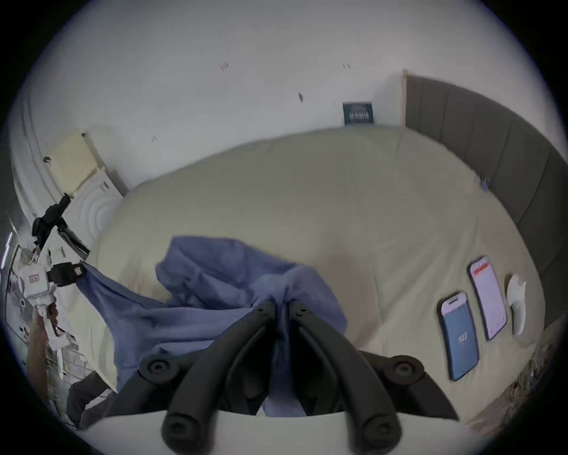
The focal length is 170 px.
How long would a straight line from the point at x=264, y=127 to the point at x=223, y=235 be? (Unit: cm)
72.5 cm
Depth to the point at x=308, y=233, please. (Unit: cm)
33.7 cm
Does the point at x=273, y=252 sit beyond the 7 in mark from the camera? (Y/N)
Y
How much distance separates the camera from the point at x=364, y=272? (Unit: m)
0.257 m
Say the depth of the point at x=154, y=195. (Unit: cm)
72.5 cm
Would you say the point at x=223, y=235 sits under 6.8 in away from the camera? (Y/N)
N
